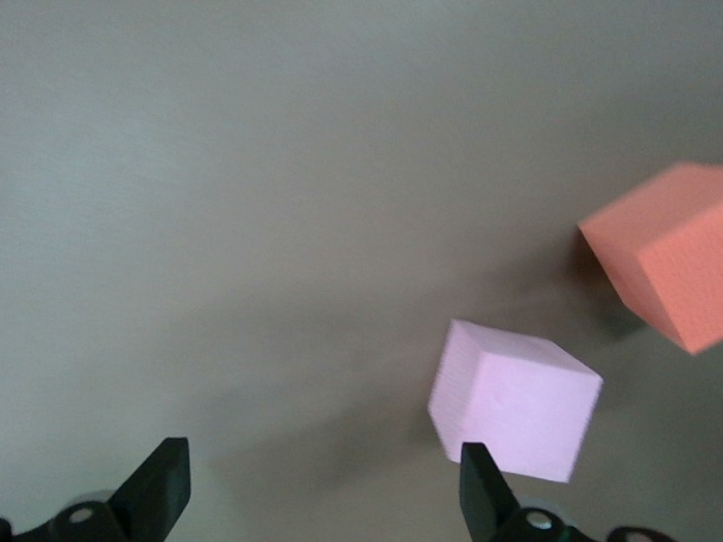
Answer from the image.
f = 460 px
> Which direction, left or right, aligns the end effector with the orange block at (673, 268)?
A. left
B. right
B.
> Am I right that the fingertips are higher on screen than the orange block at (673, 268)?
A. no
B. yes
A.
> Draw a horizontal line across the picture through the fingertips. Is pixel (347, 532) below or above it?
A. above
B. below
B.
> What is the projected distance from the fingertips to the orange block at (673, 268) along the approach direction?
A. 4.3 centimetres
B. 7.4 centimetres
A.
